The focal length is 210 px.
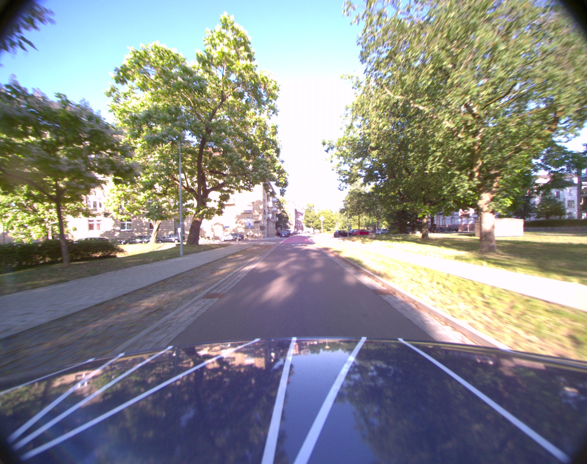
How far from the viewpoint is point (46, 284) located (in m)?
6.28

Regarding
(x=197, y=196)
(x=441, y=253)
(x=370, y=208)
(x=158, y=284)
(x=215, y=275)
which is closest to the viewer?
(x=158, y=284)

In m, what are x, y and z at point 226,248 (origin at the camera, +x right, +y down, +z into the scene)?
(-6.25, 1.31, 18.87)

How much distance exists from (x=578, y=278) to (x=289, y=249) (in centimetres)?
1447

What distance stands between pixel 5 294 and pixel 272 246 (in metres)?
17.1

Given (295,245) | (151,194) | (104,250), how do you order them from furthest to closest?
(295,245)
(151,194)
(104,250)

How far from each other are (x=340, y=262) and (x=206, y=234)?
38340 millimetres

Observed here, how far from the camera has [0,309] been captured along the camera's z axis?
4.54 m

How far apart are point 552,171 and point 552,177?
923mm

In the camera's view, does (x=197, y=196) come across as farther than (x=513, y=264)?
Yes

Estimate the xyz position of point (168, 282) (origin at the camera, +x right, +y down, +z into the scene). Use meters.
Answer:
(-4.34, 1.65, 7.11)

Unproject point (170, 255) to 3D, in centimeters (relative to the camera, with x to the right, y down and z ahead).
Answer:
(-754, 130, 1249)

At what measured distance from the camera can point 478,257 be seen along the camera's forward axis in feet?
27.6

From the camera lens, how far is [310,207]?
60030 millimetres

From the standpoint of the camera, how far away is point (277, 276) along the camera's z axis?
761cm

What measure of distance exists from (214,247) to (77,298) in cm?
1308

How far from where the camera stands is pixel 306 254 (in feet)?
44.8

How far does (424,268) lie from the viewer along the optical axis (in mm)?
7329

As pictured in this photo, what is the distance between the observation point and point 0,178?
21.3 feet

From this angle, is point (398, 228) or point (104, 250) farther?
point (398, 228)

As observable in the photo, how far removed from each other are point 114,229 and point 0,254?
39.0 metres

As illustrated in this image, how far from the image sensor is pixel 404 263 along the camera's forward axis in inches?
334

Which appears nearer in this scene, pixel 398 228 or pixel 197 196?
pixel 197 196
